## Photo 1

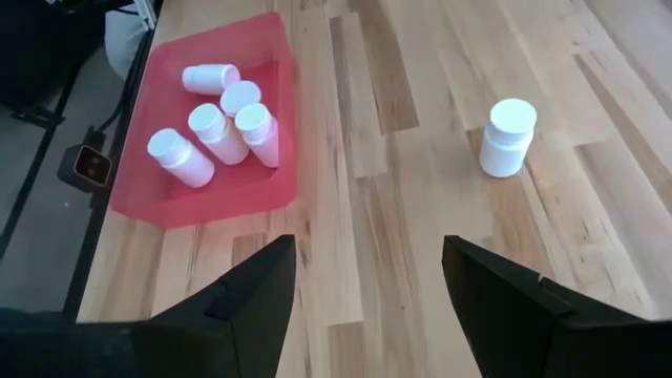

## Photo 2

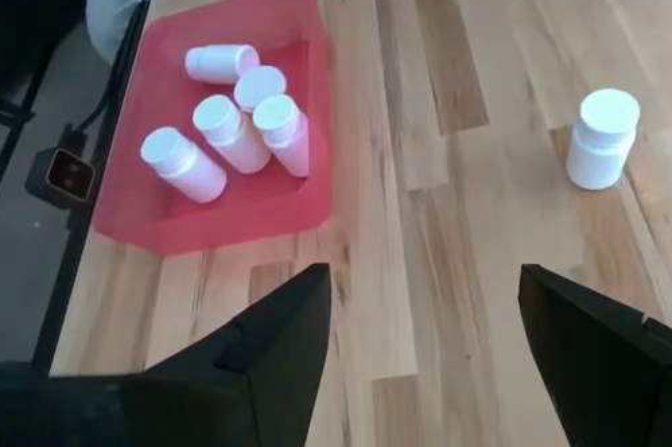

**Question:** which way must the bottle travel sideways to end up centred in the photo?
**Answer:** right

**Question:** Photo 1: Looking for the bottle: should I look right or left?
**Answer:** left

